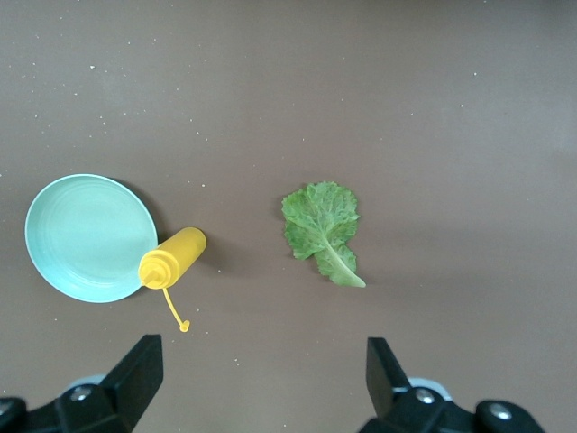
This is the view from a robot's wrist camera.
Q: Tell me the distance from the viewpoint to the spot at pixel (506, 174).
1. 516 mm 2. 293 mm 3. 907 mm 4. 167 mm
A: 1
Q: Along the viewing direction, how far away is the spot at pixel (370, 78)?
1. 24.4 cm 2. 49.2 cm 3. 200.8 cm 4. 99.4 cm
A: 2
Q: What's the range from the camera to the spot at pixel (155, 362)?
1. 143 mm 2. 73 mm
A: 1
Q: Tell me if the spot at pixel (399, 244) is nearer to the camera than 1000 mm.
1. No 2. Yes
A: 2
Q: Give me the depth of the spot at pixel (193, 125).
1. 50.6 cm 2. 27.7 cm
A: 1
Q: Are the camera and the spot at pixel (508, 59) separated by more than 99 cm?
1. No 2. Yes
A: 1
